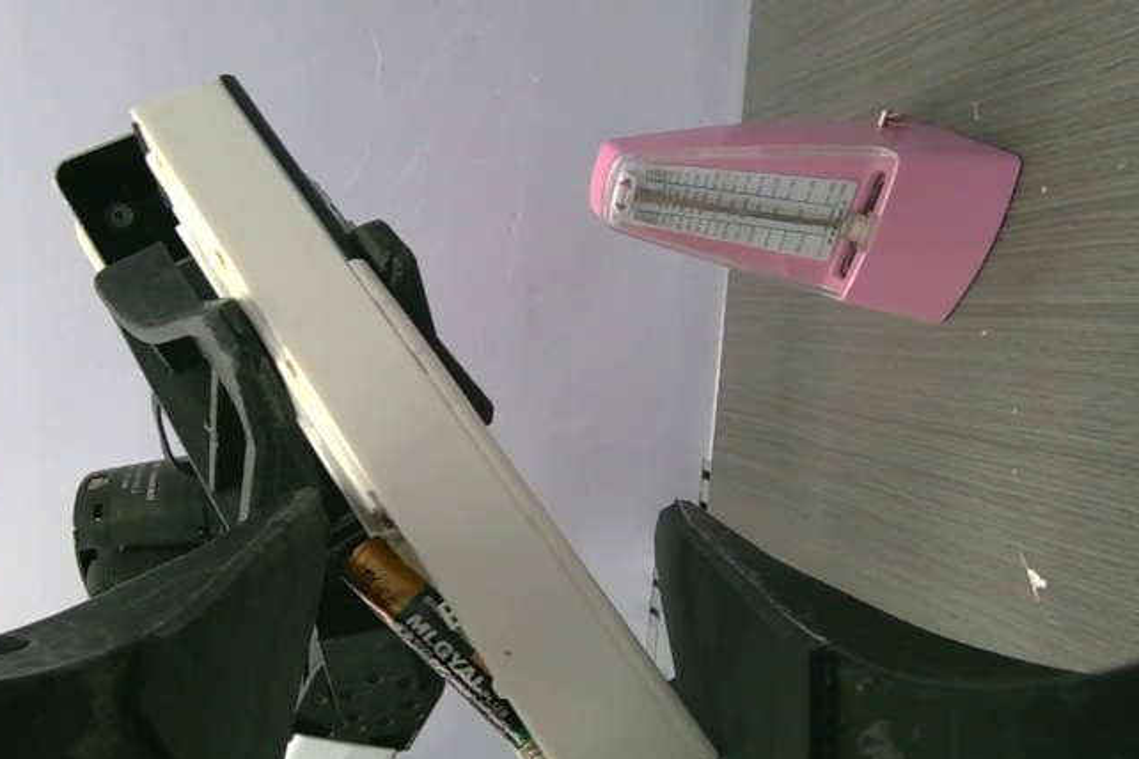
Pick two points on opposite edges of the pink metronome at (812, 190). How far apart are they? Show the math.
Real size ~ 19.6 cm
Edges: (629, 137), (992, 243)
Apparent size = sqrt((992 - 629)**2 + (243 - 137)**2) = 378 px
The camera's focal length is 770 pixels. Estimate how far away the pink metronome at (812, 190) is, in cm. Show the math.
Depth = focal length * real size / apparent size = 770 * 19.6 / 378 = 39.9 cm
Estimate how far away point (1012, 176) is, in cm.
38.0
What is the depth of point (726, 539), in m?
0.117
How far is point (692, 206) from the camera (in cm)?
39.0
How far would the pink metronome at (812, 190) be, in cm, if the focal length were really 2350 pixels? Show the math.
Depth = focal length * real size / apparent size = 2350 * 19.6 / 378 = 121.9 cm
